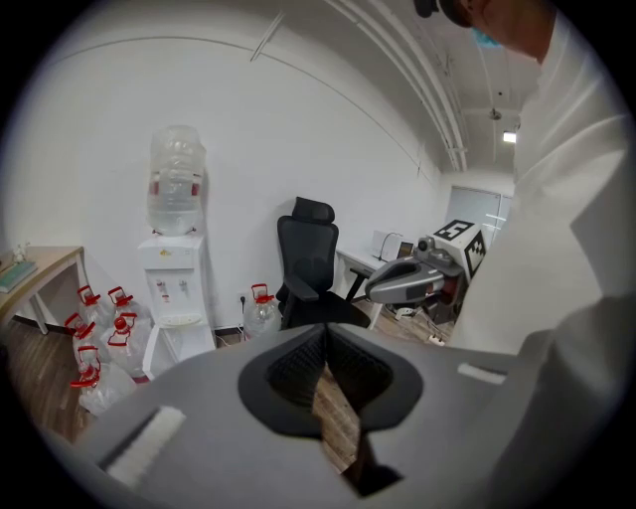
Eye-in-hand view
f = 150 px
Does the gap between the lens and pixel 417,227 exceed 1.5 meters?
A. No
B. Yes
B
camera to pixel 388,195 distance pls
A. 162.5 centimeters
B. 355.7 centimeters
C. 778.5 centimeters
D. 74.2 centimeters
A
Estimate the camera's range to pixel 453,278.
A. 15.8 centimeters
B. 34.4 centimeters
A
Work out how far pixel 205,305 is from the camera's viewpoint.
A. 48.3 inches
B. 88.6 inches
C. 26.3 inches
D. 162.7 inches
C
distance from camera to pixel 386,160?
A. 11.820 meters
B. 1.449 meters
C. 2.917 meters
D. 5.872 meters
B
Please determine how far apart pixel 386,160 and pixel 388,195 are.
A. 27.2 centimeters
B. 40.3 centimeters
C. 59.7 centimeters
B
